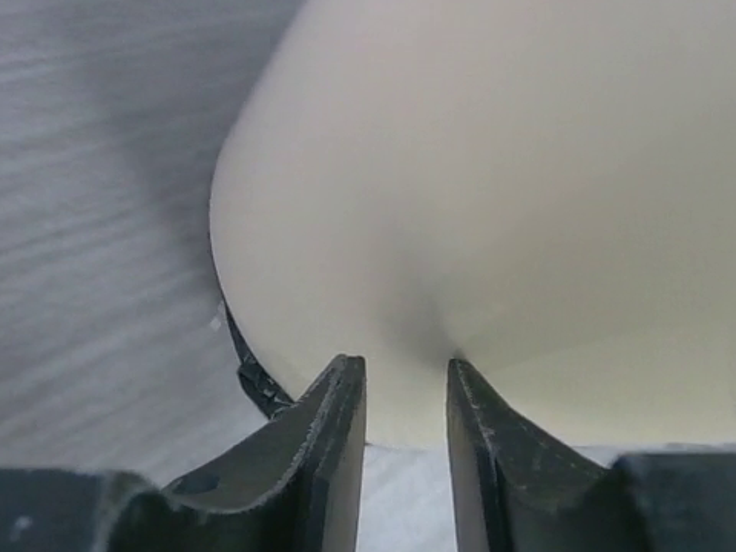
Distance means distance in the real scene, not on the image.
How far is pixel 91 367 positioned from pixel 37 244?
5.0cm

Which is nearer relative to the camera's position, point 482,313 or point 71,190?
point 482,313

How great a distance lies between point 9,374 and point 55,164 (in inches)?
3.23

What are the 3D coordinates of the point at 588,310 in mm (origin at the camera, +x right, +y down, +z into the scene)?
(42, 7, 111)

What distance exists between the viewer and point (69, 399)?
0.228 meters

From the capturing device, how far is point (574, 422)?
133 millimetres

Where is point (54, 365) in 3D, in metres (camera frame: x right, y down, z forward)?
(-0.115, 0.033, 0.229)

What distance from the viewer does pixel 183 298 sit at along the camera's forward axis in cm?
25.4

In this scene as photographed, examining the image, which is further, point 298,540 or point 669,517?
point 298,540

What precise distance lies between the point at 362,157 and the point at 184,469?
0.161 m

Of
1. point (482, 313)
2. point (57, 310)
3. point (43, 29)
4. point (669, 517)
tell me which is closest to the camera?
point (669, 517)

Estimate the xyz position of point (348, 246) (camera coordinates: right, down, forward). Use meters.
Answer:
(-0.005, -0.007, 0.153)

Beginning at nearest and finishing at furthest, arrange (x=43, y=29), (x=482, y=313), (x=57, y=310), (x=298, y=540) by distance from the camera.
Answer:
1. (x=298, y=540)
2. (x=482, y=313)
3. (x=57, y=310)
4. (x=43, y=29)

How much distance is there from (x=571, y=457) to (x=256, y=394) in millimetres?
182

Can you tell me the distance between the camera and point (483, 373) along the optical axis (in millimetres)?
140

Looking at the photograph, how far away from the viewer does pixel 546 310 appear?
0.118 meters

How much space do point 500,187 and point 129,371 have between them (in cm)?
18.1

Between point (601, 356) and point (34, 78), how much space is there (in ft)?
0.791

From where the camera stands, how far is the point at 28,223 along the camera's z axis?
0.777 feet

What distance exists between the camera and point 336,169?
14.6cm

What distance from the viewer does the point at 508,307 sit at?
0.406ft

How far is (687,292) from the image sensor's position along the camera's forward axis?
97 millimetres

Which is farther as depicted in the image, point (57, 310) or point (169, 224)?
point (169, 224)
